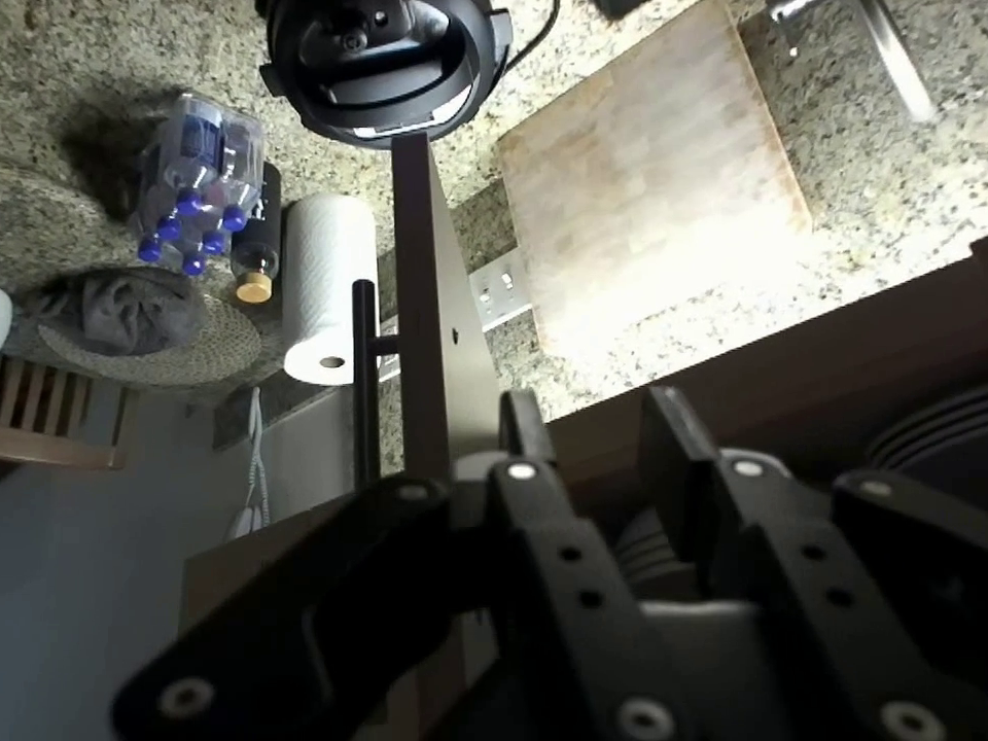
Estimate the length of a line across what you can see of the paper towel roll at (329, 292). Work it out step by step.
Actual size ≈ 31.9 cm
Edge pixels: (329, 195), (329, 386)
Size in the image = 386 - 195 = 191 px
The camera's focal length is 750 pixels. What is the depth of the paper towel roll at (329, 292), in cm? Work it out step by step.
Depth = focal length · actual size / size in the image = 750 · 31.9 / 191 = 125.3 cm
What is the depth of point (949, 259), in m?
0.784
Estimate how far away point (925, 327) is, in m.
0.470
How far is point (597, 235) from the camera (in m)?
1.027
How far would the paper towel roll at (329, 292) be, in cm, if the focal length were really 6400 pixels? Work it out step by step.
Depth = focal length · actual size / size in the image = 6400 · 31.9 / 191 = 1068.9 cm
